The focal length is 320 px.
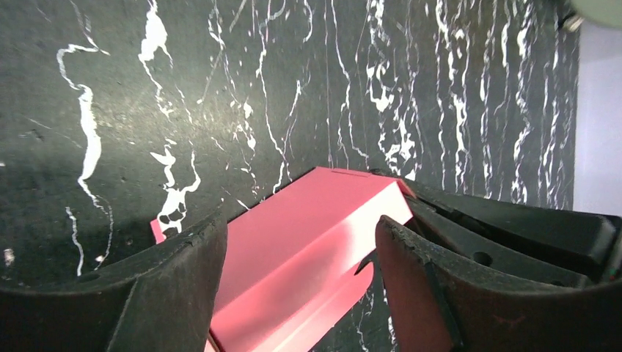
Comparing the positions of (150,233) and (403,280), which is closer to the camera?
(403,280)

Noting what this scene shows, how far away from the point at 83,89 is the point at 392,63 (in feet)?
0.80

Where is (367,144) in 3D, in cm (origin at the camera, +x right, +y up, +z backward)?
(5.4, 3.0, -28.0)

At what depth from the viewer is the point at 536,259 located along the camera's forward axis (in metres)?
0.16

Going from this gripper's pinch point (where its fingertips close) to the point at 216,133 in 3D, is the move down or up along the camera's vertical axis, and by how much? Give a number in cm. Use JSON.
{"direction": "up", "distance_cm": 4.7}

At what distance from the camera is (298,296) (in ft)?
0.49

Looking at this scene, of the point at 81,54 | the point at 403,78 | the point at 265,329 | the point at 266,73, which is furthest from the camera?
the point at 403,78

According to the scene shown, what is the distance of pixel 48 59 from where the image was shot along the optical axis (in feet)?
0.50

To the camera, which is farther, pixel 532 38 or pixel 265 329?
pixel 532 38

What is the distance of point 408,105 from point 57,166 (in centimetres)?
28.0

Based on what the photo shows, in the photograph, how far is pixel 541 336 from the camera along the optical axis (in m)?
0.05

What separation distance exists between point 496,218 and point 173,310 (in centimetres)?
16.7

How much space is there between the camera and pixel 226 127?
20.7 centimetres

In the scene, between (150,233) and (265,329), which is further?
(150,233)

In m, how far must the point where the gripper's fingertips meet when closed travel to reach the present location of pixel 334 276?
0.04

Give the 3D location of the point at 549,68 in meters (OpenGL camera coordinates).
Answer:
(0.388, 0.176, -0.499)

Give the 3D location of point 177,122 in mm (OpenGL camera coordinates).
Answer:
(-77, 34, -190)

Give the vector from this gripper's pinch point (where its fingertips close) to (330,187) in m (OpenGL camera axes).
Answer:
(0.019, 0.012, -0.056)

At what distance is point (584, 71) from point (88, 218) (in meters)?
0.80

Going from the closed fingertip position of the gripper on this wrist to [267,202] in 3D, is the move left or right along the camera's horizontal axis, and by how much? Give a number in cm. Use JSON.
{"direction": "left", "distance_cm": 2.4}

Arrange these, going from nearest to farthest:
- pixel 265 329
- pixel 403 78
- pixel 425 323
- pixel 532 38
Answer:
pixel 425 323, pixel 265 329, pixel 403 78, pixel 532 38

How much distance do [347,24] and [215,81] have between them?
127 millimetres

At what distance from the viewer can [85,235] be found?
0.547ft

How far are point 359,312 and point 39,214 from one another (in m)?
0.25

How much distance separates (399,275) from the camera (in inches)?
4.28

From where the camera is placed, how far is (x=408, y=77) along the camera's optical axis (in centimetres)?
30.7

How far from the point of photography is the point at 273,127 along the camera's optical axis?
22.7 centimetres
